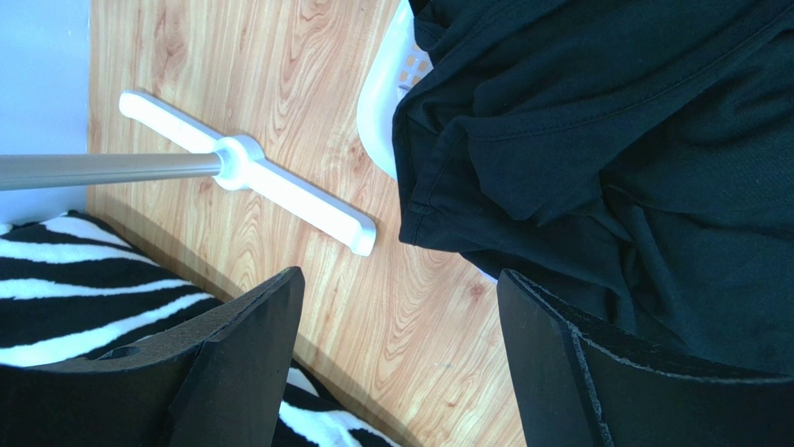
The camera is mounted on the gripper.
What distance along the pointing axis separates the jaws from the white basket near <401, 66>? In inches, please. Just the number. 5.9
